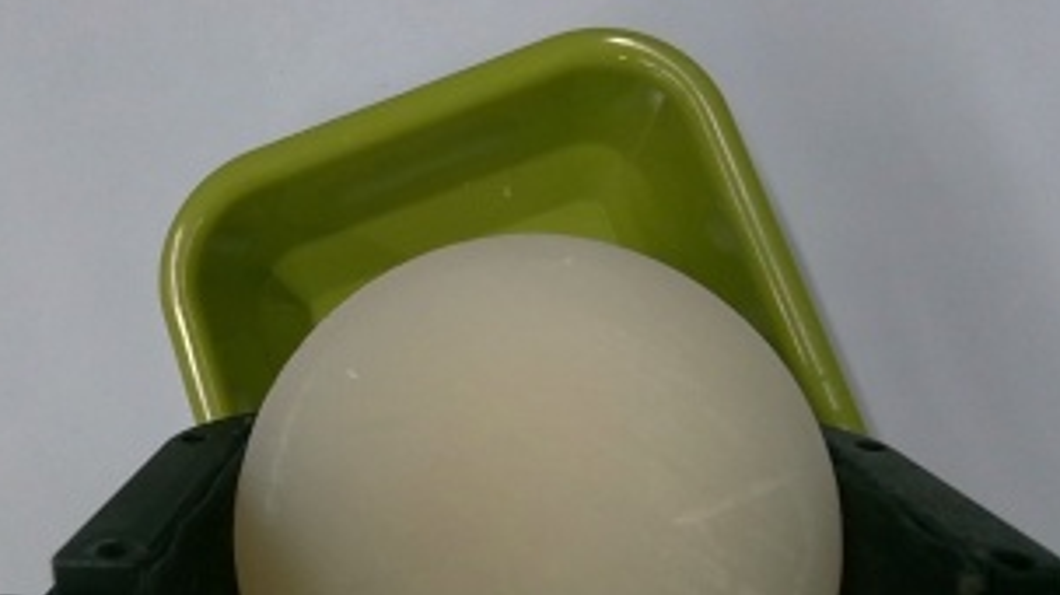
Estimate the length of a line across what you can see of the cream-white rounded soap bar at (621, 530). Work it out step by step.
True size: about 6.0 cm
Edge pixels: (236, 530), (837, 530)
Apparent size = 837 - 236 = 601 px
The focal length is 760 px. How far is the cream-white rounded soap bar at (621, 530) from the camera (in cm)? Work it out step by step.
Depth = focal length * true size / apparent size = 760 * 6.0 / 601 = 7.6 cm
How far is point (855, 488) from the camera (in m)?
0.077
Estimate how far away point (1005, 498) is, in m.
0.132
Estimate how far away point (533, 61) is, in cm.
11.4
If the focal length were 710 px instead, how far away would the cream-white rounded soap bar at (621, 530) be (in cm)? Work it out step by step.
Depth = focal length * true size / apparent size = 710 * 6.0 / 601 = 7.1 cm
